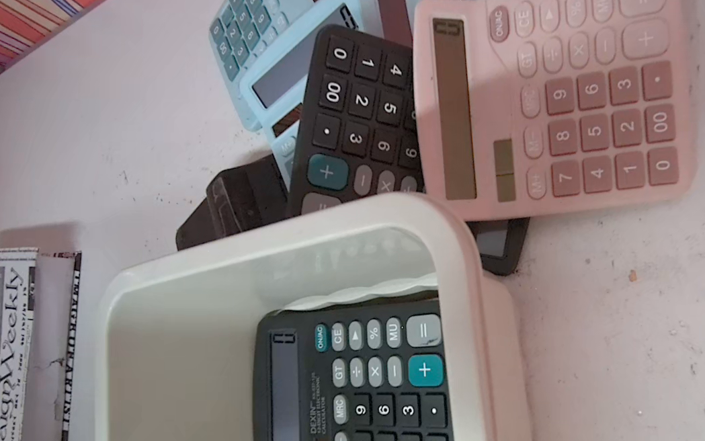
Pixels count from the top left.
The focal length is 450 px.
the point at (386, 238) range from camera (m) = 0.18
the point at (109, 149) vs the point at (701, 67) farther = point at (109, 149)
Distance (the point at (406, 393), the point at (339, 168)) (m) = 0.13
range delta the point at (221, 197) minus the point at (339, 168) (m) = 0.12
